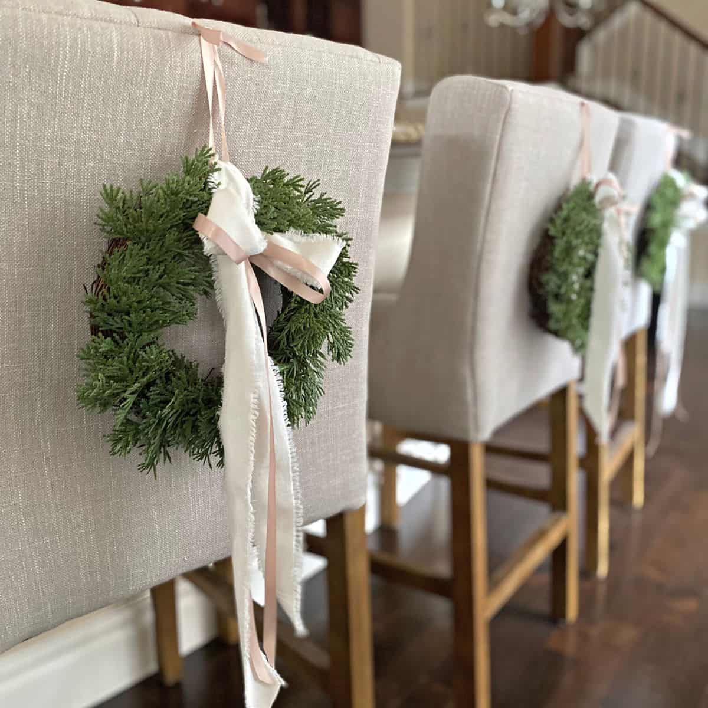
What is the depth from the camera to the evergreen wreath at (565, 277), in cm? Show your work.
Edge pixels: (583, 178), (561, 340)
Real size across the line of sight: about 22.6 cm
Apparent size = sqrt((583 - 561)^2 + (340 - 178)^2) = 163 px
Focal length: about 760 px
Distance from the camera = focal length * real size / apparent size = 760 * 22.6 / 163 = 105.4 cm
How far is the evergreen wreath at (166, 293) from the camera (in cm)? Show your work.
Edge pixels: (211, 149), (211, 467)
Real size across the line of sight: about 22.5 cm
Apparent size = 467 - 149 = 318 px
Distance from the camera = focal length * real size / apparent size = 760 * 22.5 / 318 = 53.8 cm
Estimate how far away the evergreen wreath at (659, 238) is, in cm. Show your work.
Edge pixels: (671, 171), (645, 282)
Real size across the line of sight: about 23.1 cm
Apparent size = sqrt((671 - 645)^2 + (282 - 171)^2) = 114 px
Distance from the camera = focal length * real size / apparent size = 760 * 23.1 / 114 = 154.0 cm
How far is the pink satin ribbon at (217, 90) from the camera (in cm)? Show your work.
Edge pixels: (203, 24), (223, 161)
Real size across the line of sight: about 10.1 cm
Apparent size = sqrt((223 - 203)^2 + (161 - 24)^2) = 138 px
Distance from the camera = focal length * real size / apparent size = 760 * 10.1 / 138 = 55.6 cm
